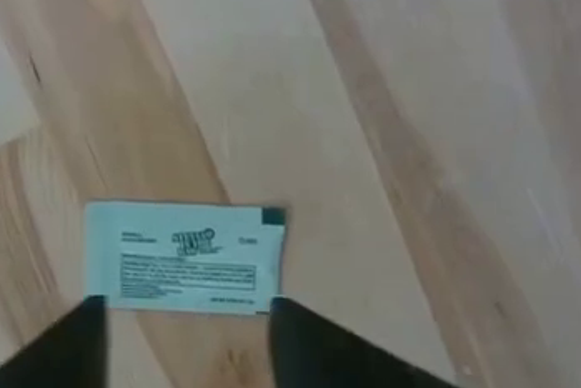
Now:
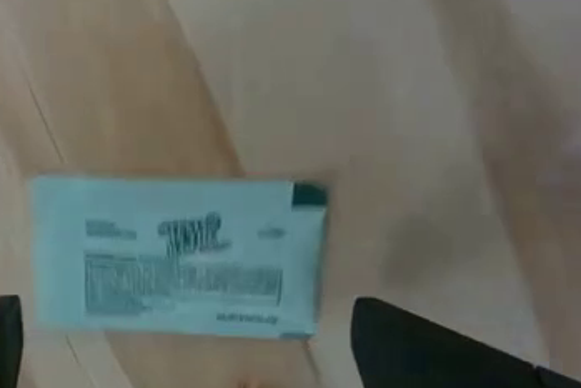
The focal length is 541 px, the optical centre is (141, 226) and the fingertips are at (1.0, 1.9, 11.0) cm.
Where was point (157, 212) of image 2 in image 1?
[170, 226]
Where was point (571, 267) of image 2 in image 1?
[450, 267]
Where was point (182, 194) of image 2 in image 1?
[187, 214]
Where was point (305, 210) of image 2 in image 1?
[270, 227]
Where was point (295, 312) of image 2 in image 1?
[265, 296]
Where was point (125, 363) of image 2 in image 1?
[147, 333]
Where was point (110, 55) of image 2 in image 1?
[140, 121]
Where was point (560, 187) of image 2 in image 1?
[438, 214]
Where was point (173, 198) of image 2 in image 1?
[182, 217]
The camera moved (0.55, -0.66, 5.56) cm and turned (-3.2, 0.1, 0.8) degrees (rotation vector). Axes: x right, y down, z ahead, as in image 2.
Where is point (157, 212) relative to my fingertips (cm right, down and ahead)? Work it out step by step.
Match in image 1: (170, 226)
Lens distortion: small
With the camera's turn undone = (170, 226) rotated by (3.2, -0.1, -0.8) degrees = (169, 195)
Disparity in y = 195 - 212 = -17 px
Pixels from centre = 195 - 226 = -31 px
Depth = (focal length × move down - pixels from centre × move ahead) / disparity = (541 × (-0.66) - (-31) × 5.56) / (-17) = (-357.06 - (-172.36)) / (-17) = -184.7 / (-17) = 10.9 cm
Right of the camera = (x - centre x) × depth / focal length = (157 - 141) × 10.9 / 541 = 0.3 cm
Down from the camera = (y - centre y) × depth / focal length = (212 - 226) × 10.9 / 541 = -0.3 cm
Offset = (right, down, depth) - fingertips = (0.3, -0.3, 10.9) - (1.0, 1.9, 11.0) = (-0.7, -2.2, -0.1) cm
Would closing now pinch that exact spot? no
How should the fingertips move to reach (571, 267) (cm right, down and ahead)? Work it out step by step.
Match in image 1: (450, 267)
Lens distortion: small
With the camera's turn undone = (450, 267) rotated by (3.2, -0.1, -0.8) degrees = (448, 232)
Disparity in x = 448 - 571 = -123 px
Pixels from centre = 448 - 141 = 307 px
Depth = (focal length × move right - pixels from centre × move ahead) / disparity = (541 × 0.55 - 307 × 5.56) / (-123) = (297.55 - 1706.92) / (-123) = -1409.37 / (-123) = 11.5 cm
Right of the camera ≈ 9.3 cm
Down from the camera ≈ 0.9 cm
Offset = (right, down, depth) - fingertips = (9.3, 0.9, 11.5) - (1.0, 1.9, 11.0) = (8.3, -1.0, 0.5) cm
Would closing now pinch that exact spot? no
